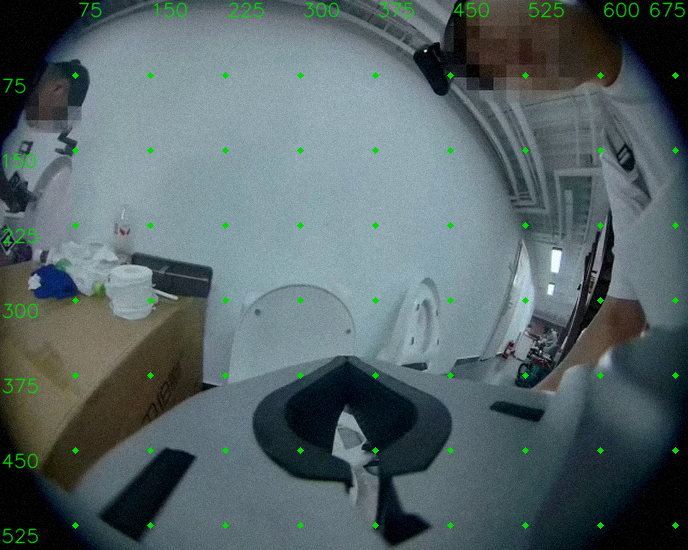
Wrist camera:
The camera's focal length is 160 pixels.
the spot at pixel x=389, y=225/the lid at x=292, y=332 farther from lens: spot at pixel x=389, y=225
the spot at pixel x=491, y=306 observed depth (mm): 1636
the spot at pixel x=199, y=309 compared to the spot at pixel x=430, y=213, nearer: spot at pixel x=199, y=309
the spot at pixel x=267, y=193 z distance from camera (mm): 585
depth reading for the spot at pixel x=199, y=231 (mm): 513
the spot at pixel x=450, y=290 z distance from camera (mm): 1151
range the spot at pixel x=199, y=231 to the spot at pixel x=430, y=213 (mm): 1213
